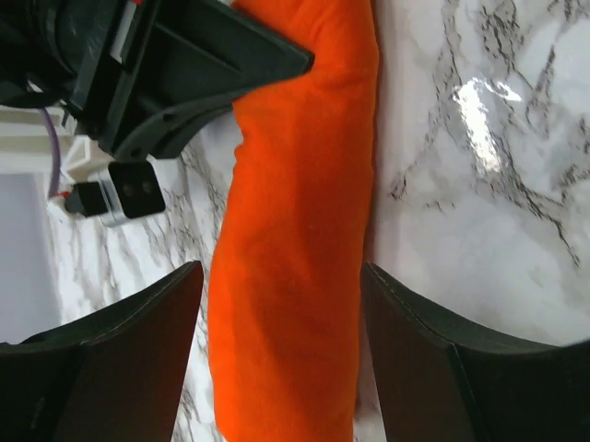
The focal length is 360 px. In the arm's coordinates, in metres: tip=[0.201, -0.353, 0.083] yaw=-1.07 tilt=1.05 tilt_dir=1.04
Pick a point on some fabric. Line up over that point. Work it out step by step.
Fabric: pixel (286, 292)
Going straight down, the gripper lands at: (300, 267)
Offset right in the picture: about -0.006 m
Offset up in the picture: about -0.011 m
Picture right, in the arm's axes = (cos(yaw), sin(yaw)) = (cos(-1.07), sin(-1.07)) = (0.480, -0.877)
Picture up, in the arm's axes = (-sin(yaw), cos(yaw)) = (0.877, 0.480)
Move = offset right * picture right + offset up * picture up = -0.006 * (0.480, -0.877) + (-0.011) * (0.877, 0.480) = (-0.013, 0.000) m
Goal = tip + move = (0.201, -0.353) + (-0.013, 0.000) = (0.188, -0.353) m
Length of the move = sqrt((-0.013)^2 + 0.000^2) = 0.013 m
Already lined up (within 0.02 m)? 0.013 < 0.02, so yes
